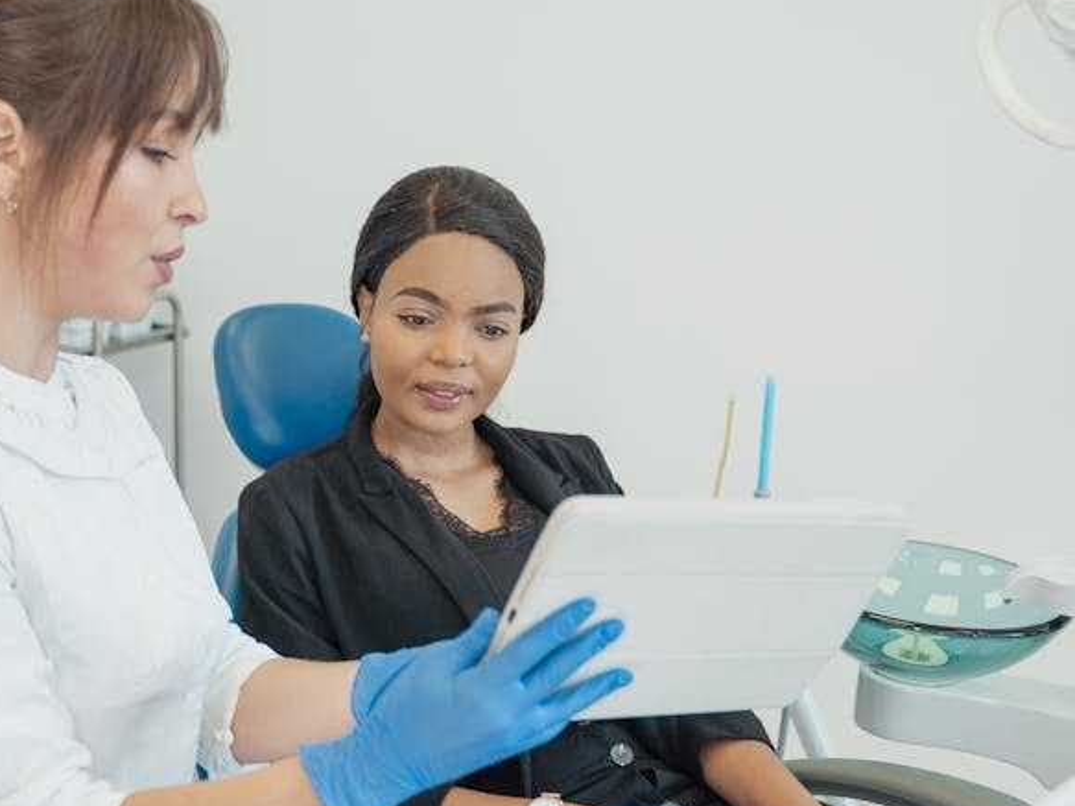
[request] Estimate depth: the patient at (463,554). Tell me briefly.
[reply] Along the camera's viewing axis, the patient at (463,554) is 2.21 m out.
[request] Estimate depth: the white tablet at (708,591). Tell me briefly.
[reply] Along the camera's viewing axis, the white tablet at (708,591) is 1.82 m out.
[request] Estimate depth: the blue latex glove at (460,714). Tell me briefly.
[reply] Along the camera's viewing axis, the blue latex glove at (460,714) is 1.66 m out.
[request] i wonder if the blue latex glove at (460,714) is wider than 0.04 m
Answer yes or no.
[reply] yes
